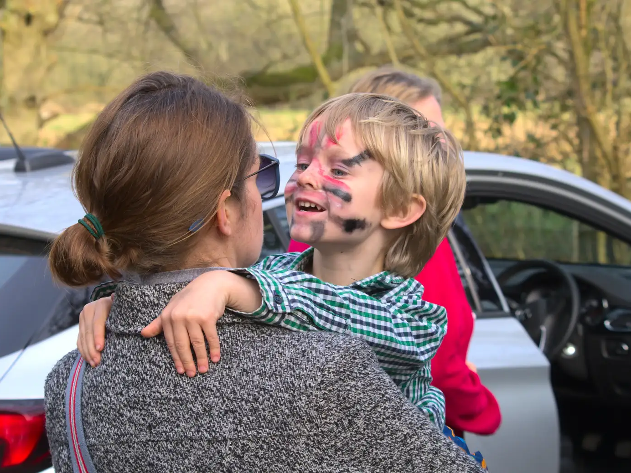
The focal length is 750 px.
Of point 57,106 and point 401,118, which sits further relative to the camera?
point 57,106

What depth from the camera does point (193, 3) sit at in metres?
10.3

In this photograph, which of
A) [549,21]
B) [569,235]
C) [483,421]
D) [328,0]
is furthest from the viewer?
[328,0]

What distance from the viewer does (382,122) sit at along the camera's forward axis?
170 cm

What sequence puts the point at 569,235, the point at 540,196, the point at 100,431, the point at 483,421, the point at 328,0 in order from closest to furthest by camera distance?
the point at 100,431 → the point at 483,421 → the point at 540,196 → the point at 569,235 → the point at 328,0

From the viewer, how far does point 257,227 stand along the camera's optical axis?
143 centimetres

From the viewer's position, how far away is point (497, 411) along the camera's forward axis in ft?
7.25

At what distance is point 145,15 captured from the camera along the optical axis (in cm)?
1037

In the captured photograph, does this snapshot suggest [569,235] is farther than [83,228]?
Yes

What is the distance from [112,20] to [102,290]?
382 inches

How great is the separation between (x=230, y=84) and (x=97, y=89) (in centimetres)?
952

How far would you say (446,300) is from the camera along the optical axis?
1.98 m

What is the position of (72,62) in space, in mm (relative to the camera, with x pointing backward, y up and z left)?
(-10738, 2497, 3477)

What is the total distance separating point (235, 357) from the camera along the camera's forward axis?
3.95 feet

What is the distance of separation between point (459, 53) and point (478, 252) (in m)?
6.27

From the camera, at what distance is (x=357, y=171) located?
1709mm

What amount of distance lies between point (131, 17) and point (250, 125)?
9743 mm

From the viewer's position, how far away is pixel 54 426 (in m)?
1.38

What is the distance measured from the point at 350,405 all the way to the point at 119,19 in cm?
1023

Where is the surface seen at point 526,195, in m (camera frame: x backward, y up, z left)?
(-3.17, 0.17, -0.89)

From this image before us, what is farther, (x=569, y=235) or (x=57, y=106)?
(x=57, y=106)

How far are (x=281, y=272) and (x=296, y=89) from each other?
881cm

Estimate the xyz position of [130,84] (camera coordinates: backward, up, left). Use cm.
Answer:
(-139, 28, 34)
